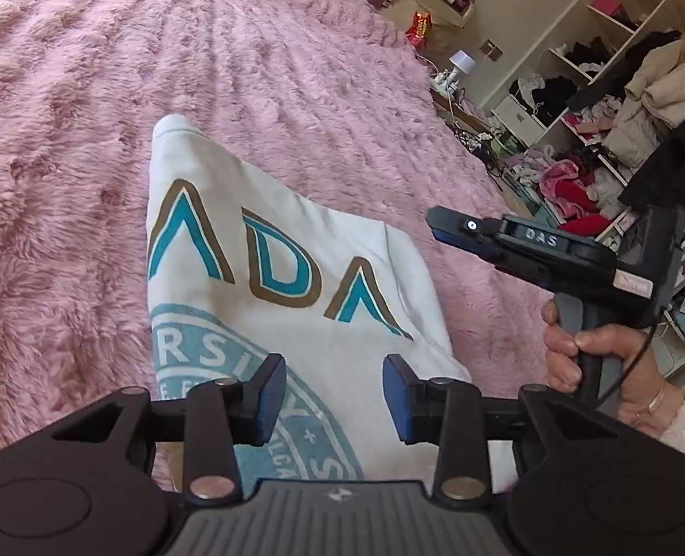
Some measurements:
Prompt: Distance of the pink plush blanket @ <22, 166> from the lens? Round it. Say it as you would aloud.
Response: Twenty-three centimetres

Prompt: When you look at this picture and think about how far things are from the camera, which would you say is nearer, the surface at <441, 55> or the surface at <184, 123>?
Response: The surface at <184, 123>

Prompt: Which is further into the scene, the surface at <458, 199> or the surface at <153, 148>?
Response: The surface at <458, 199>

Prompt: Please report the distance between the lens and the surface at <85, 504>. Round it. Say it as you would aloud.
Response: Five centimetres

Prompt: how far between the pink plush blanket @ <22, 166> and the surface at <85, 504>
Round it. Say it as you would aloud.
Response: Twenty-eight centimetres

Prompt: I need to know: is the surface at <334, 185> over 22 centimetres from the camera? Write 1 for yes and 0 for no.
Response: 1

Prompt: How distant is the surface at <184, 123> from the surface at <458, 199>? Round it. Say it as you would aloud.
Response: Fifty-four centimetres

